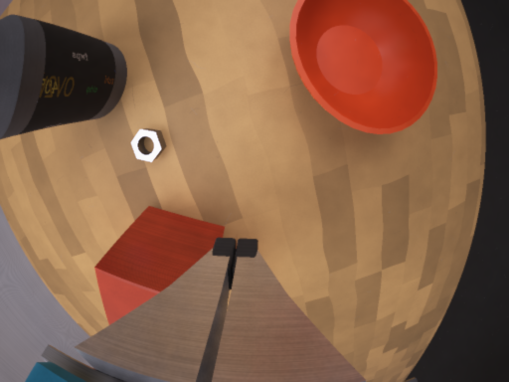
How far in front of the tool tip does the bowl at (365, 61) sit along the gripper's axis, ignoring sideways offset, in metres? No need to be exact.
About 0.05 m.
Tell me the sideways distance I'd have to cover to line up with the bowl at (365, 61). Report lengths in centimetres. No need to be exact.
Right 8 cm.
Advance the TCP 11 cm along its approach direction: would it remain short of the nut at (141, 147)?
Nope.
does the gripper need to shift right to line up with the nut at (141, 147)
Nope.
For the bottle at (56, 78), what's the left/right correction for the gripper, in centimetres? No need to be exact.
Left 8 cm.
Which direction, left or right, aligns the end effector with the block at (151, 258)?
Left.
